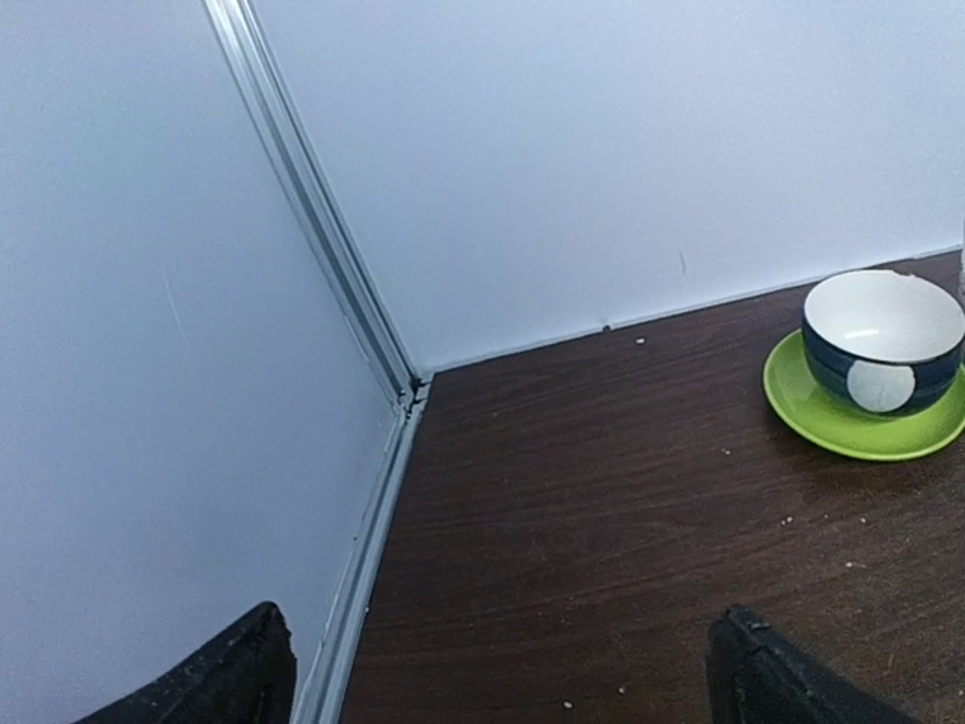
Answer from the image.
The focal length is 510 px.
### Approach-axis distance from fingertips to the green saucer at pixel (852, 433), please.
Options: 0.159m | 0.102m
0.159m

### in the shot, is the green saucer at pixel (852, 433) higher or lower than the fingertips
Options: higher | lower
higher

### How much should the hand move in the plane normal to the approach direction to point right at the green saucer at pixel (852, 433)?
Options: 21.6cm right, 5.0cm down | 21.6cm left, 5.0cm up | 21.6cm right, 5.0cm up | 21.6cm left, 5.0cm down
21.6cm right, 5.0cm down

